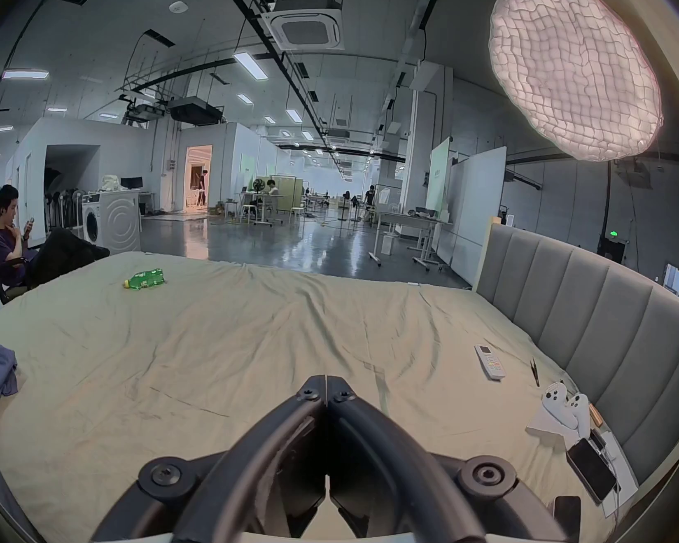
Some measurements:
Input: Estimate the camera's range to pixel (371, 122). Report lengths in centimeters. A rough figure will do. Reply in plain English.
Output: The camera is separated from pixel (371, 122) by 690 centimeters.
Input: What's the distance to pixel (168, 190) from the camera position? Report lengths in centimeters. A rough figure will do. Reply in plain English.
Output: The camera sees pixel (168, 190) at a depth of 595 centimeters.
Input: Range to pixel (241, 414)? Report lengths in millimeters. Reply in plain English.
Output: Relative to the camera, pixel (241, 414) sits at a depth of 313 millimeters.
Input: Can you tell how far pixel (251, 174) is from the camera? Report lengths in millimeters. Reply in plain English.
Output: Seen from the camera, pixel (251, 174) lies at a depth of 6901 millimeters.
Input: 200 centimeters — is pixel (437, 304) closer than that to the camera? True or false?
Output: true
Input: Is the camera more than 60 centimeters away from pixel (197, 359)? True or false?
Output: false
